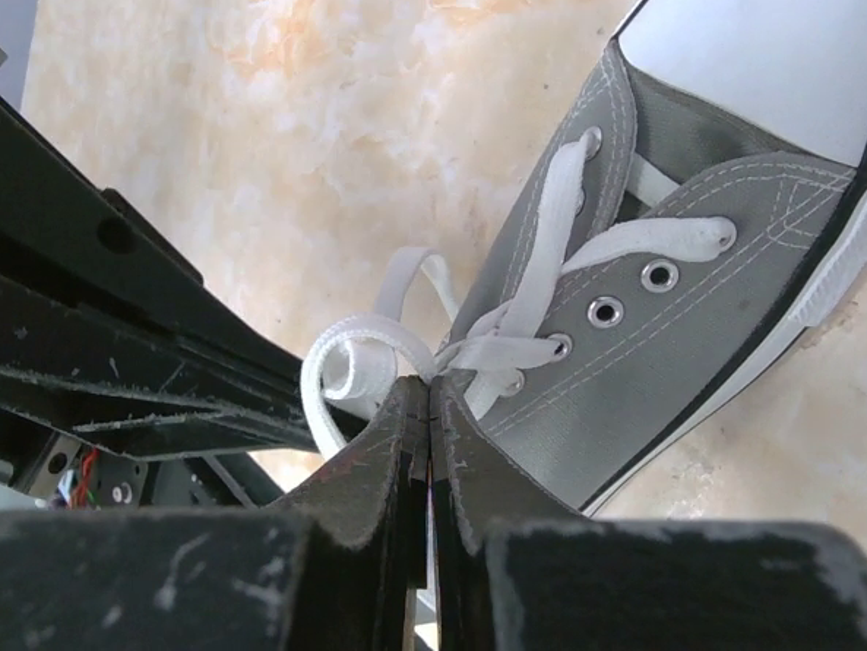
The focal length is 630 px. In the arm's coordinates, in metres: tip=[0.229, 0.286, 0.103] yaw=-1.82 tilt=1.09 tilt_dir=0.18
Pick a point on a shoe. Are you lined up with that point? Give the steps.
Shoe: at (709, 204)
Spot straight below the gripper: (498, 385)
Error right in the image ≈ 0.054 m
Error up in the image ≈ 0.045 m
Image right, in the arm's axes = (cos(yaw), sin(yaw)) = (cos(-1.82), sin(-1.82)) = (-0.247, -0.969)
Image up, in the arm's axes = (-sin(yaw), cos(yaw)) = (0.969, -0.247)
Move = error right × image right + error up × image up = 0.054 × (-0.247, -0.969) + 0.045 × (0.969, -0.247) = (0.030, -0.063) m
Target = tip + move = (0.229, 0.286) + (0.030, -0.063) = (0.259, 0.223) m
Length of the move = √(0.030² + (-0.063)²) = 0.070 m
Lined up (within 0.02 m)? 0.070 ≥ 0.02, so no
